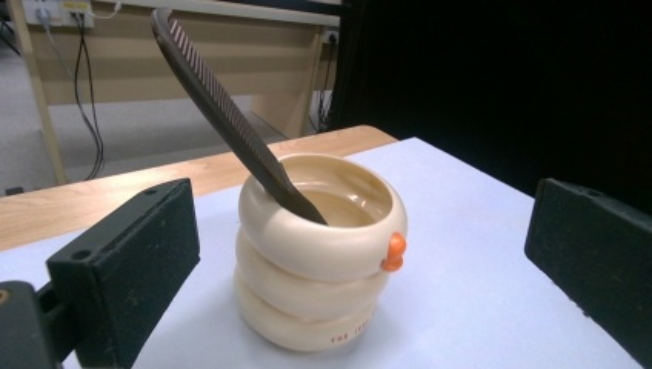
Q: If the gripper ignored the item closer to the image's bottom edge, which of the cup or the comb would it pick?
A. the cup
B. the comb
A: B.
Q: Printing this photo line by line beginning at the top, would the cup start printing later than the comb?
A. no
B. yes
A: B.
